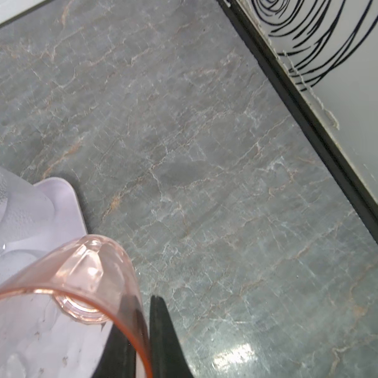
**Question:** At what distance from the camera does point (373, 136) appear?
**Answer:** Around 30.9 centimeters

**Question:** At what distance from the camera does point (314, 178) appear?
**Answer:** Around 29.3 centimeters

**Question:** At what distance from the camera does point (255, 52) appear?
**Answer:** Around 33.6 centimeters

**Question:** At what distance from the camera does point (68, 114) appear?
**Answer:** Around 28.9 centimeters

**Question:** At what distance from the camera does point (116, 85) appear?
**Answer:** Around 30.4 centimeters

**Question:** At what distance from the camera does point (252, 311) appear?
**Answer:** Around 25.7 centimeters

